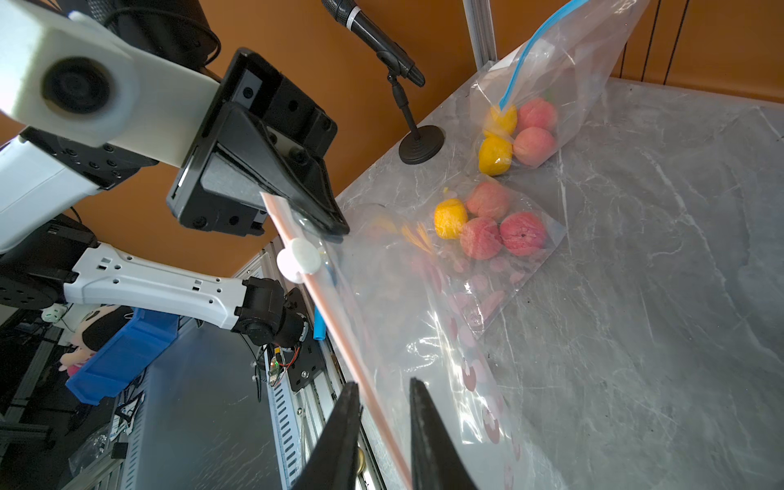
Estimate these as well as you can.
Robot self-check: advance 0.8 in in gripper direction; still short of the white slider at (299, 259)? Yes
To grab the white slider at (299, 259), do I steer left or right? Tell me briefly. left
For the hand to aim right at the white slider at (299, 259), up or down according to its camera? Tell me briefly. Up, in the camera frame.
